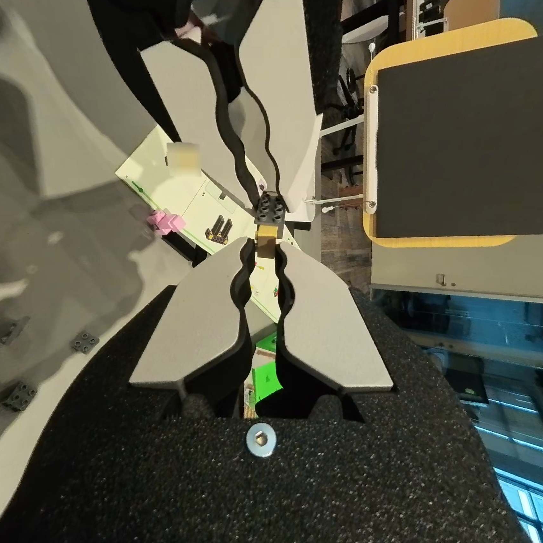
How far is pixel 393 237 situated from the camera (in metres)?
0.460

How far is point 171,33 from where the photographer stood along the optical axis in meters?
0.100

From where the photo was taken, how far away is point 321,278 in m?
0.100

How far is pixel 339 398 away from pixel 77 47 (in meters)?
0.342

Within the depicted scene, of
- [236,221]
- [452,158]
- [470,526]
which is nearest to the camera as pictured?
[470,526]

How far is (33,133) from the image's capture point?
7.87 inches

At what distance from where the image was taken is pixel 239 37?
9.3 centimetres

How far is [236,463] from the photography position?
1.87 inches

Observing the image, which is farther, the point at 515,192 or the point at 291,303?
the point at 515,192

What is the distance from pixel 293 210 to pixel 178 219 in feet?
0.560

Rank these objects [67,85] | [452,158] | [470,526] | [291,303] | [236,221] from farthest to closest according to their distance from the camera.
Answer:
[452,158]
[236,221]
[67,85]
[291,303]
[470,526]

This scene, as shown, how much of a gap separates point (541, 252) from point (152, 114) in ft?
13.210

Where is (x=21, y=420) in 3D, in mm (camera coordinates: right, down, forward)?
(-203, 121, 207)

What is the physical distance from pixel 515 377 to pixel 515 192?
17.735ft

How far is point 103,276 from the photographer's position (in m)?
0.250

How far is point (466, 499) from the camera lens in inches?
1.87

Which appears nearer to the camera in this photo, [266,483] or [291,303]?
[266,483]

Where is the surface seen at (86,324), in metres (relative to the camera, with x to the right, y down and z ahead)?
(-0.177, 0.050, 0.241)

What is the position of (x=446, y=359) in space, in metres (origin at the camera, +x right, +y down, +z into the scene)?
(2.556, 1.277, 3.910)

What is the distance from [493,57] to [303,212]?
0.382 meters

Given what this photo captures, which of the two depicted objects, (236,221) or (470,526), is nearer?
(470,526)

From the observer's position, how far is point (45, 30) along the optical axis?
202 mm

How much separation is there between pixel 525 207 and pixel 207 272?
521mm
